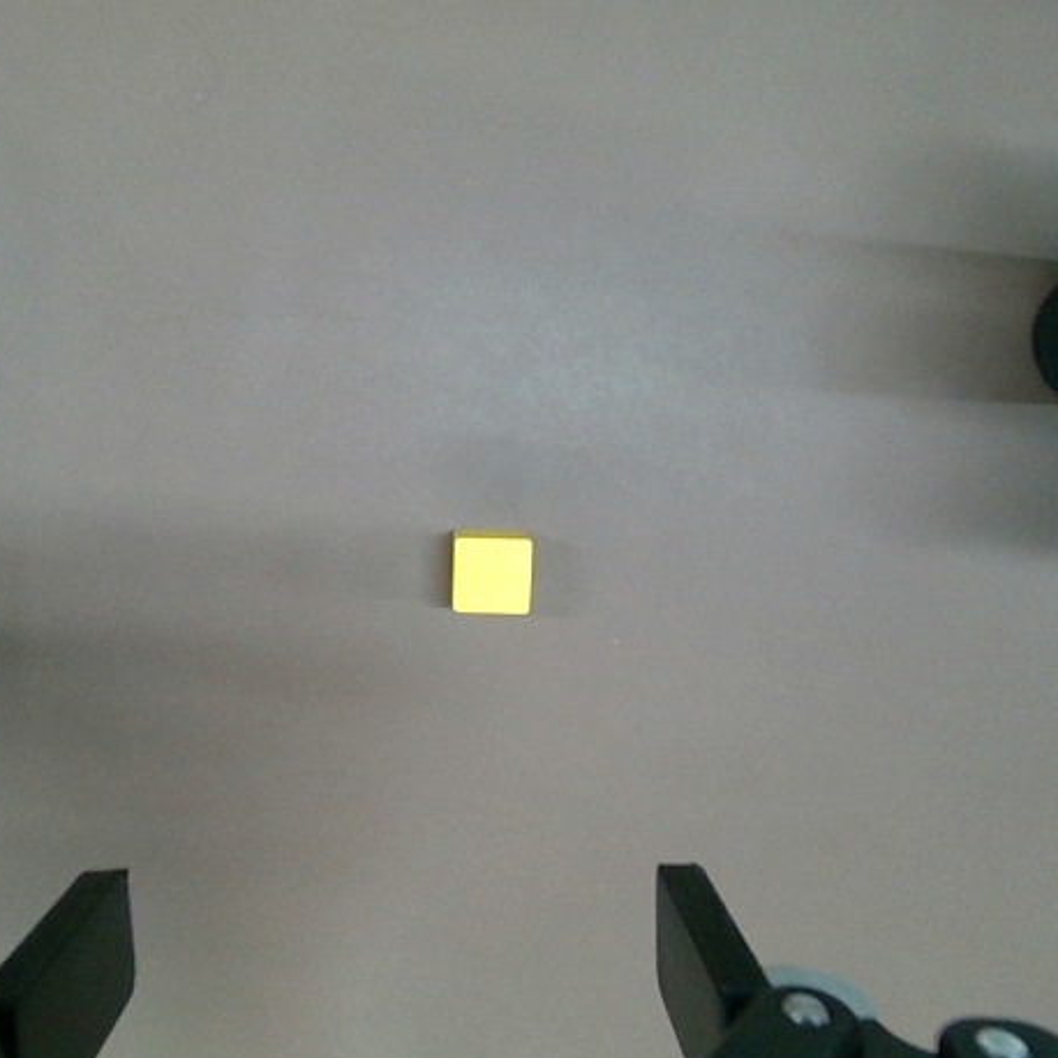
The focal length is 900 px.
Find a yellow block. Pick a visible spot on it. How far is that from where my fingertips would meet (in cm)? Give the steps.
Where the fingertips would meet: at (395, 883), depth ≈ 16.4 cm
Yellow block: at (490, 560), depth ≈ 58.1 cm
Ahead = object depth - fingertip depth = 58.1 - 16.4 = 41.7 cm
Right of the fingertips ≈ 3.5 cm
Down from the fingertips ≈ -5.8 cm
Distance = √(ahead² + right² + down²) = √(41.7² + 3.5² + (-5.8)²) = 42.2 cm
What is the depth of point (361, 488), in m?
0.611
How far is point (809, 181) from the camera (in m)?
0.590
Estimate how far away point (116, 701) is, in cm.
62.7
